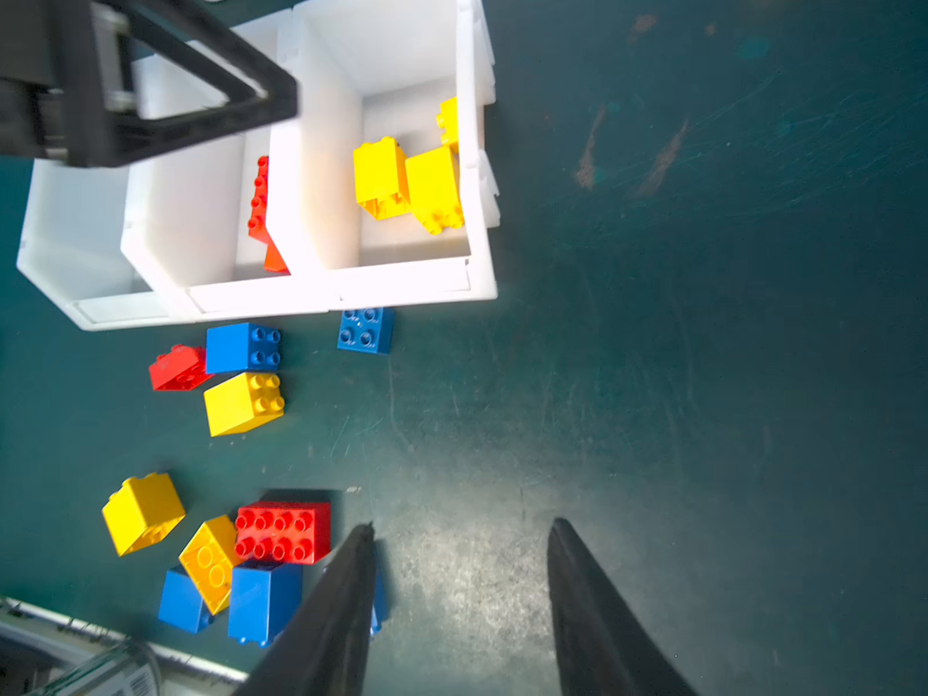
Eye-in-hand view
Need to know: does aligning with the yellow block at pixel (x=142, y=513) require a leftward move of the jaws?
yep
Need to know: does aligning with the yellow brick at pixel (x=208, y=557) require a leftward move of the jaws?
yep
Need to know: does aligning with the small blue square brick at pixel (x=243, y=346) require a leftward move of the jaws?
yep
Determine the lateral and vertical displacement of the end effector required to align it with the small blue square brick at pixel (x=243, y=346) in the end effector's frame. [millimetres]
left 150 millimetres and down 56 millimetres
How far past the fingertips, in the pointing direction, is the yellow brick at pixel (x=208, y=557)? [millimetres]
approximately 118 millimetres
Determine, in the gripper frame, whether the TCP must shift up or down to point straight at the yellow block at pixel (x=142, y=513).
down
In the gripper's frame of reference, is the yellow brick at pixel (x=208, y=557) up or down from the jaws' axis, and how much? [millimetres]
down 178 millimetres
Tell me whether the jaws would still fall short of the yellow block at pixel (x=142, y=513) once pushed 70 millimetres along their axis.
yep
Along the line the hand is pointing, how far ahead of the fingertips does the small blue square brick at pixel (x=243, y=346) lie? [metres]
approximately 0.188 metres
